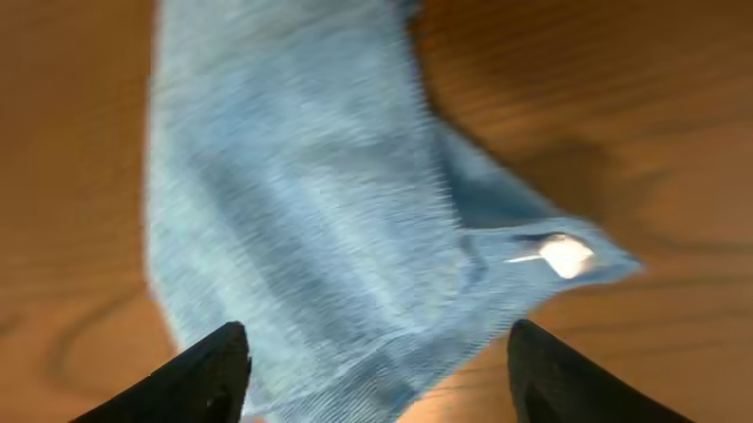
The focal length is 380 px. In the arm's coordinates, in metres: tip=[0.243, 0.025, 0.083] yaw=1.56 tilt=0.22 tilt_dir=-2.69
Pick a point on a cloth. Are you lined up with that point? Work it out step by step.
Cloth: pixel (344, 225)
Spot straight below the gripper: (393, 235)
Offset right in the picture ≈ -0.024 m
Offset up in the picture ≈ 0.004 m
Picture right, in the arm's axes = (cos(yaw), sin(yaw)) = (cos(1.56), sin(1.56)) = (0.011, 1.000)
Picture up, in the arm's axes = (-sin(yaw), cos(yaw)) = (-1.000, 0.011)
Move = offset right × picture right + offset up × picture up = -0.024 × (0.011, 1.000) + 0.004 × (-1.000, 0.011) = (-0.004, -0.024) m
Goal = tip + move = (0.243, 0.025) + (-0.004, -0.024) = (0.239, 0.001) m
Distance to move = √((-0.004)² + (-0.024)²) = 0.024 m
Lined up (within 0.02 m)? 0.024 ≥ 0.02, so no
